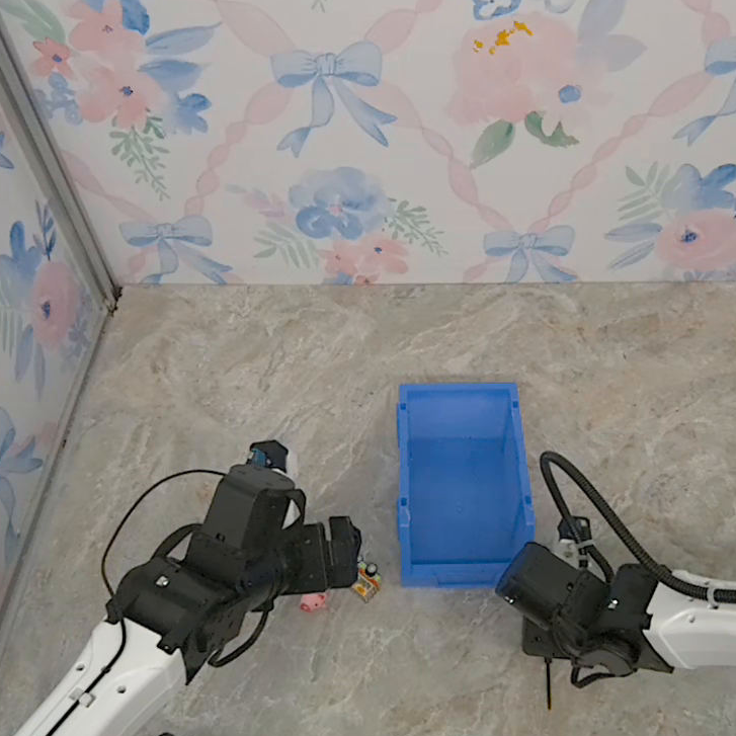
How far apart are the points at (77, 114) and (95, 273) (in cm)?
27.1
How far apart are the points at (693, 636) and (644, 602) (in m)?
0.049
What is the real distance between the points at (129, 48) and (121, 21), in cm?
3.5
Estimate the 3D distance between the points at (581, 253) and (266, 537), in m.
0.776
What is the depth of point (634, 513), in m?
0.981
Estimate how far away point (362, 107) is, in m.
1.014
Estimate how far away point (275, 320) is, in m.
1.188
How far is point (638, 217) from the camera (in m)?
1.152
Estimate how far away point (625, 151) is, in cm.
106.0
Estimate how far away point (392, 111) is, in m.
1.025
